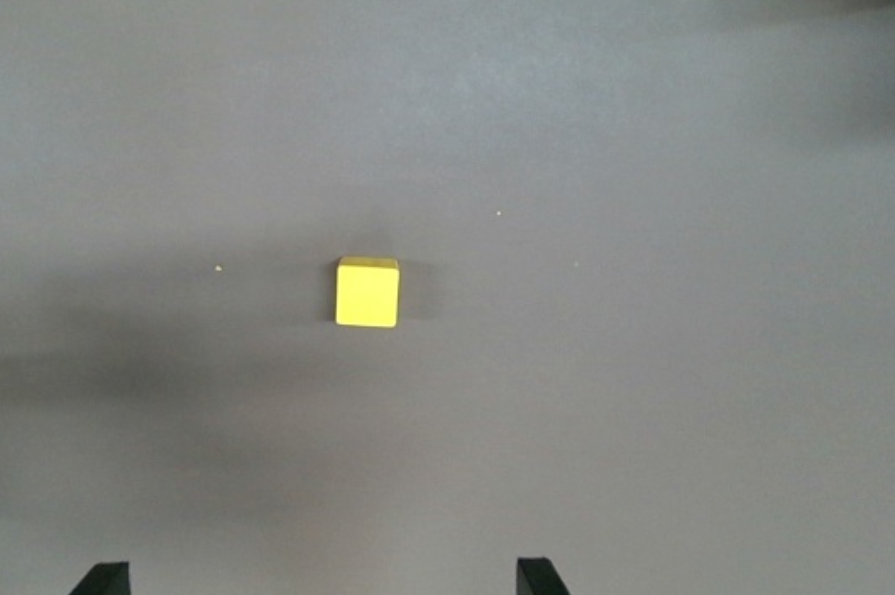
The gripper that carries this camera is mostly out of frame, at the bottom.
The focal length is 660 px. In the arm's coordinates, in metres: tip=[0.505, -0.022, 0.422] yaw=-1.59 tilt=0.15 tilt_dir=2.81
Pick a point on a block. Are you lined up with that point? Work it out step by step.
Block: pixel (369, 281)
Where the gripper would land: (371, 285)
Gap right in the image ≈ -0.002 m
Gap up in the image ≈ 0.003 m
Image right, in the arm's axes = (cos(yaw), sin(yaw)) = (cos(-1.59), sin(-1.59)) = (-0.019, -1.000)
Image up, in the arm's axes = (-sin(yaw), cos(yaw)) = (1.000, -0.019)
Move = gap right × image right + gap up × image up = -0.002 × (-0.019, -1.000) + 0.003 × (1.000, -0.019) = (0.003, 0.002) m
Target = tip + move = (0.505, -0.022) + (0.003, 0.002) = (0.508, -0.020) m
Length of the move = √(0.003² + 0.002²) = 0.004 m
Lined up (within 0.02 m)? 0.004 < 0.02, so yes
